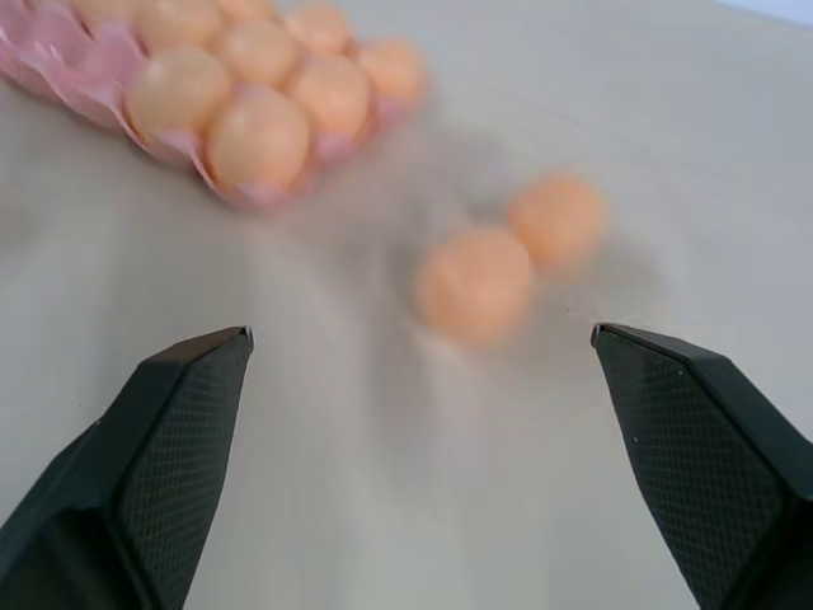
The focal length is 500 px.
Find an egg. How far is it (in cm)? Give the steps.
Position in the image: (473, 289)
Endpoints: (473, 228), (473, 345)
Size in the image = 345 - 228 = 117 px
Real size ≈ 4.5 cm
Distance from the camera = focal length * real size / size in the image = 500 * 4.5 / 117 = 19.2 cm
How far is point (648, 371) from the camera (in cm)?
8.4
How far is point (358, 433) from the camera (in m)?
0.161
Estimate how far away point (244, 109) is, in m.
0.219
